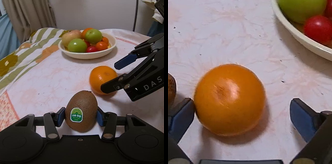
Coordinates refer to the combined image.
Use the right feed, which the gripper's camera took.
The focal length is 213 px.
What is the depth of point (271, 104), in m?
0.188
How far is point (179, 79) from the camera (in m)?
0.220
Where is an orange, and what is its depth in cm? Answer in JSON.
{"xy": [229, 99], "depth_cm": 13.1}
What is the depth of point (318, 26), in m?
0.201
